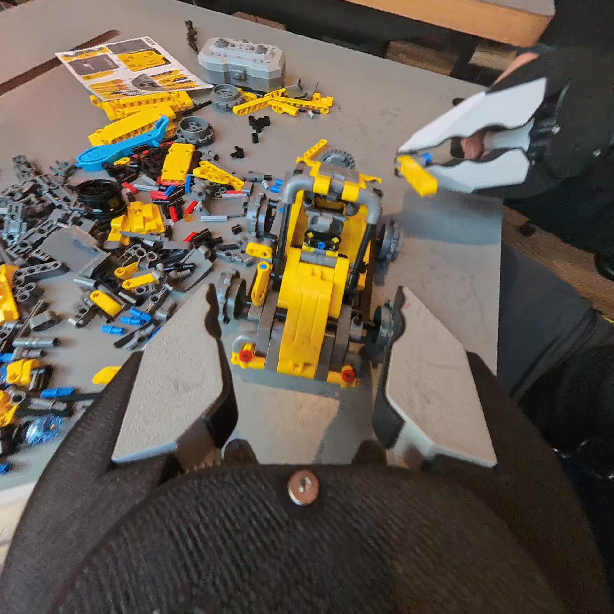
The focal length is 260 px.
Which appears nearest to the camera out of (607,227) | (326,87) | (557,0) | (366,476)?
(366,476)

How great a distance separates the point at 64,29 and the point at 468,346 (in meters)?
0.679

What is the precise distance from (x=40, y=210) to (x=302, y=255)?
23.6cm

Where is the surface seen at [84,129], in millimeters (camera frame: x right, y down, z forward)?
(-246, -197, 285)

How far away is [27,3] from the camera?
39.6 centimetres

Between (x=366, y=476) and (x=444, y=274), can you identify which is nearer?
(x=366, y=476)

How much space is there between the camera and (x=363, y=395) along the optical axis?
183 mm

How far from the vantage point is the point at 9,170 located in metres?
0.248

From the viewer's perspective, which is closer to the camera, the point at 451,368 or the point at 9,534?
the point at 451,368

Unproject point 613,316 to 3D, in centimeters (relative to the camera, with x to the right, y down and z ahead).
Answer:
(124.1, 3.8, 104.3)

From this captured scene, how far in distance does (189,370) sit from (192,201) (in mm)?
216

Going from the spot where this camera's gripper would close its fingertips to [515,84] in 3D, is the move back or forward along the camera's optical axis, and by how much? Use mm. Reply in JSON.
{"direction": "forward", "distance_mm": 26}

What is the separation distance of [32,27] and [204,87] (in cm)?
30.5

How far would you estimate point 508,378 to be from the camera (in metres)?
0.291

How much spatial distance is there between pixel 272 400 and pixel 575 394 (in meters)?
0.272

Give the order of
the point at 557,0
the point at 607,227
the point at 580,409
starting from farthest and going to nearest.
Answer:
the point at 557,0 → the point at 607,227 → the point at 580,409

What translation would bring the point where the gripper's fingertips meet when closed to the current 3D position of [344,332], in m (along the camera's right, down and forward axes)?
(0.024, 0.031, 0.009)

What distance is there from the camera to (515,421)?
0.066m

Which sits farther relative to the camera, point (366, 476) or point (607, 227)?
point (607, 227)

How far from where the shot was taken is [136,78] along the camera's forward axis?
1.093ft

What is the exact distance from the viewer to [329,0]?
406 millimetres

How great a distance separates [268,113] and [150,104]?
0.133 meters

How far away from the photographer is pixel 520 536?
47 mm

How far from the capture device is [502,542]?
4.4 centimetres

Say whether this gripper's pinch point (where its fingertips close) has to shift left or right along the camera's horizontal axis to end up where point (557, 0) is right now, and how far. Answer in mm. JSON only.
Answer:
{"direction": "right", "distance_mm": 588}

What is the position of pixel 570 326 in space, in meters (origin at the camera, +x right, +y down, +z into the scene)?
(0.300, 0.022, 0.294)

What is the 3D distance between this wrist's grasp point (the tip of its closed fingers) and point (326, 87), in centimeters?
36.9
